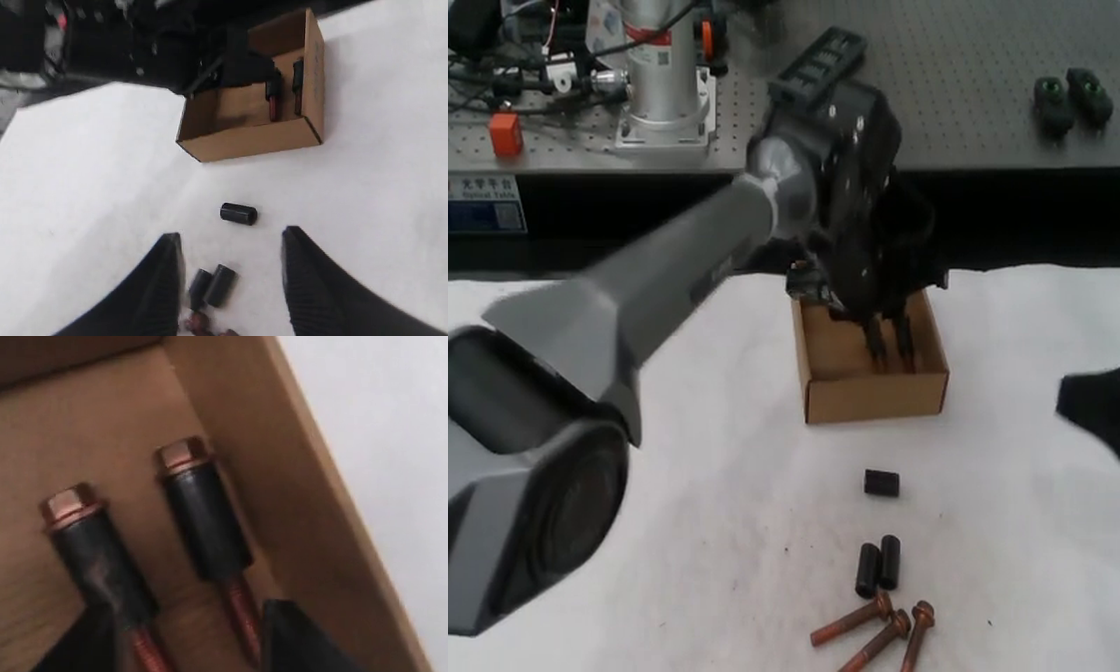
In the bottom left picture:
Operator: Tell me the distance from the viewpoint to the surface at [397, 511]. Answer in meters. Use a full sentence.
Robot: Seen from the camera, the surface at [397, 511] lies at a depth of 0.234 metres.
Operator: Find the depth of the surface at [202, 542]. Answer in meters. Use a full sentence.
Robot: Relative to the camera, the surface at [202, 542] sits at a depth of 0.188 metres.
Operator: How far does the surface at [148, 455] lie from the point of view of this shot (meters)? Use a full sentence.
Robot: The camera depth at the surface at [148, 455] is 0.196 metres.
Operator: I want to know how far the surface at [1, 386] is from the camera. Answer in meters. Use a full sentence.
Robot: The distance between the lens and the surface at [1, 386] is 0.179 metres.
